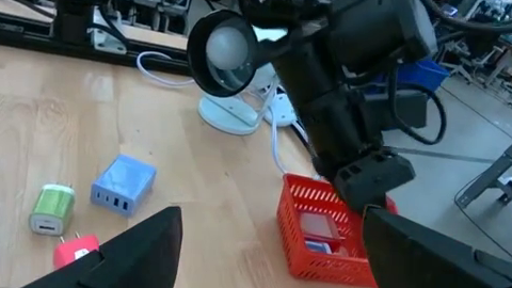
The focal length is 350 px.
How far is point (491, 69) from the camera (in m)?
5.031
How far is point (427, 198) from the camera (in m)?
2.328
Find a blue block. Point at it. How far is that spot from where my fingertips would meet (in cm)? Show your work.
Where the fingertips would meet: pixel (271, 218), depth ≈ 10.9 cm
Blue block: pixel (121, 187), depth ≈ 33.2 cm
Ahead = object depth - fingertip depth = 33.2 - 10.9 = 22.3 cm
Right of the fingertips ≈ -12.4 cm
Down from the fingertips ≈ 0.8 cm
Distance = √(ahead² + right² + down²) = √(22.3² + (-12.4)² + 0.8²) = 25.5 cm
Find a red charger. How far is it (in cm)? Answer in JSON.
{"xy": [70, 250], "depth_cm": 25.8}
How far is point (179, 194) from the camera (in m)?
0.387
